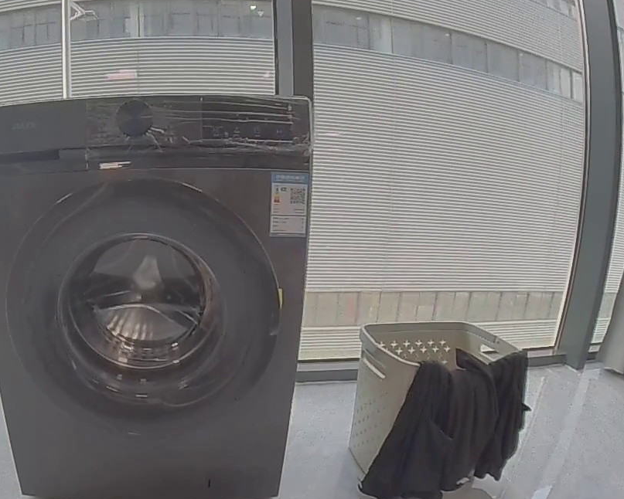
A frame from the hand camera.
Determine whether the surface at (35, 344) or the surface at (322, 364) is closer to the camera. surface at (35, 344)
From this vantage point, how far off is the surface at (322, 423)? Answer in metres. Number only. 1.13
Depth comparison between the surface at (39, 330) and the surface at (333, 296): which is farther? surface at (333, 296)
In this picture, how far from the camera is the surface at (335, 187)? Answer in metres. Number only. 1.34
What's the straight distance from the surface at (333, 296) over to the surface at (322, 364)? Answer in metres. Number only. 0.25
What is the direct line distance between the surface at (39, 330) and the surface at (383, 202)? Answer in metres. Number only. 1.13
